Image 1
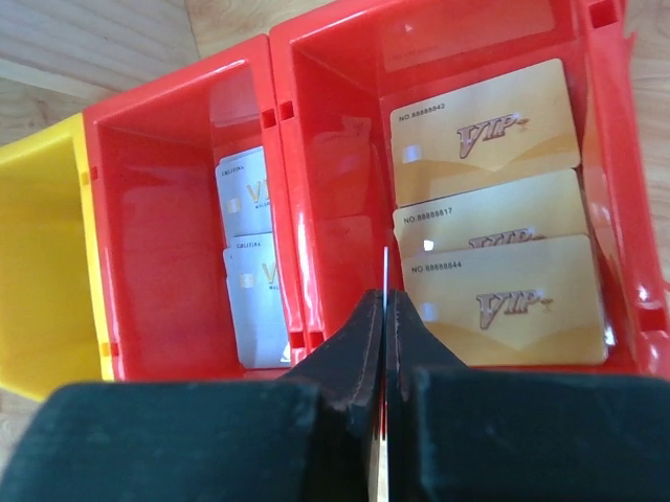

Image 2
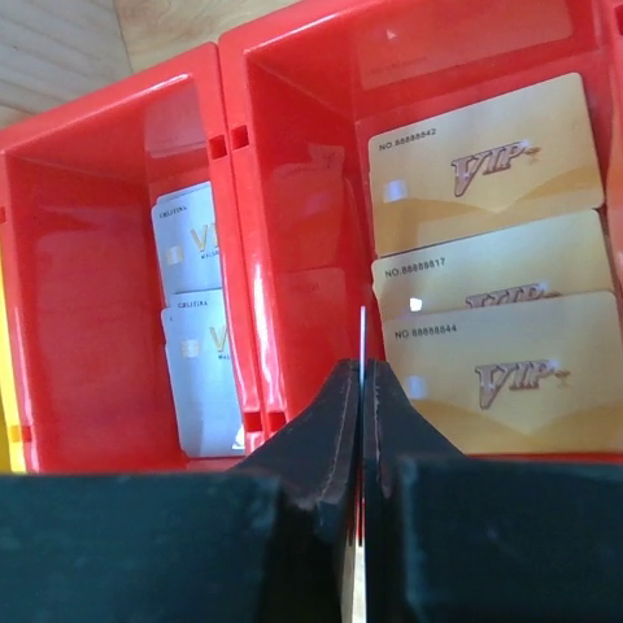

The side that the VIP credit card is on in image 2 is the right.
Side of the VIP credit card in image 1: right.
